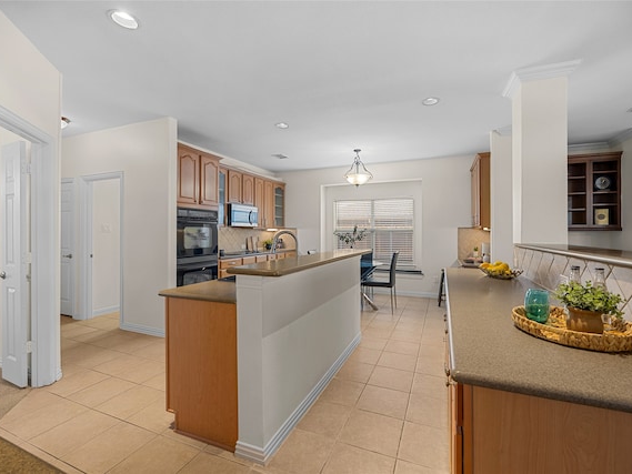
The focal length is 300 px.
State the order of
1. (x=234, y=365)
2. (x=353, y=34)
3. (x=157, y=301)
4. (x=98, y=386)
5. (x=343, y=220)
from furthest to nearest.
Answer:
1. (x=343, y=220)
2. (x=157, y=301)
3. (x=98, y=386)
4. (x=353, y=34)
5. (x=234, y=365)

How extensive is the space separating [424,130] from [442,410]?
3350 mm

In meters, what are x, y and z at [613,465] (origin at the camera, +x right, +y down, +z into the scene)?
(0.73, 0.56, 0.71)

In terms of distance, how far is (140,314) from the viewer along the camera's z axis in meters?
3.81

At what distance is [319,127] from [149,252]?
2661 millimetres

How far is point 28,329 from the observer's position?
2.55 metres

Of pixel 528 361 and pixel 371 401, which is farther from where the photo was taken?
pixel 371 401

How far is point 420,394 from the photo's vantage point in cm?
235

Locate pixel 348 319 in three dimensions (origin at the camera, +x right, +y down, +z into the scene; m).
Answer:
(0.34, 0.86, 3.11)

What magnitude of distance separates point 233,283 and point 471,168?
182 inches

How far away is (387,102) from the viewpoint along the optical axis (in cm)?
317

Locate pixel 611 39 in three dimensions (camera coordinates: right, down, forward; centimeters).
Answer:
(211, -141, 207)

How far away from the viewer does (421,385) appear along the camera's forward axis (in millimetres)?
2481

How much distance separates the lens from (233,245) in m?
5.64

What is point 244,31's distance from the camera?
2.06 m

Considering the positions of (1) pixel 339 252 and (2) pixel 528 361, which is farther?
(1) pixel 339 252

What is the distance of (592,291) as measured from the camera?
39.8 inches

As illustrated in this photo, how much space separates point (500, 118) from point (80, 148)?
5503 millimetres

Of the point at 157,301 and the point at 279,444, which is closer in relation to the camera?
the point at 279,444

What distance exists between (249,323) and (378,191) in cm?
509

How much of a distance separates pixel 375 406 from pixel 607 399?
5.85 ft

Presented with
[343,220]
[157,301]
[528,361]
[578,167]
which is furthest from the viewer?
[343,220]

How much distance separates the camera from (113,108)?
3332mm
